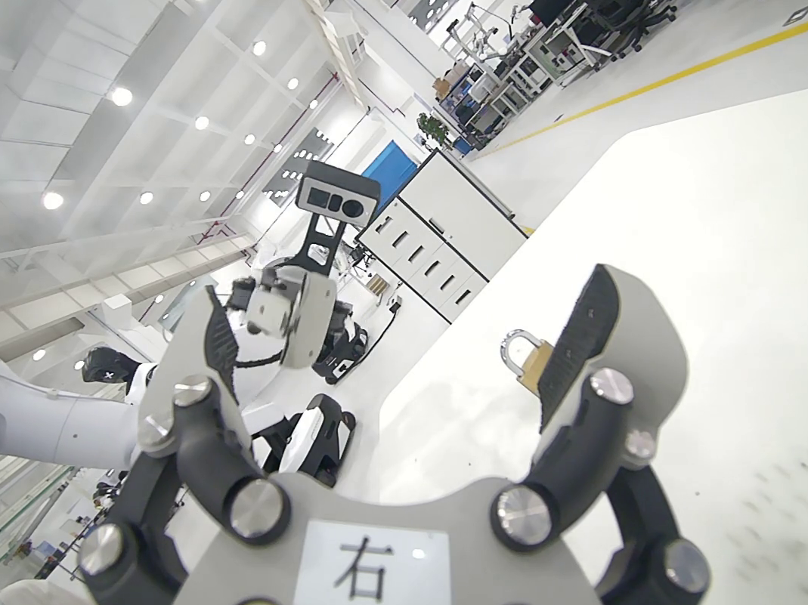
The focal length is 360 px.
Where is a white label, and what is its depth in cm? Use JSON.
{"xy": [357, 570], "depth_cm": 5.0}
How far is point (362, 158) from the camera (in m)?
5.969
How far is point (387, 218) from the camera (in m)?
1.967
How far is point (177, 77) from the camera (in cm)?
362.7
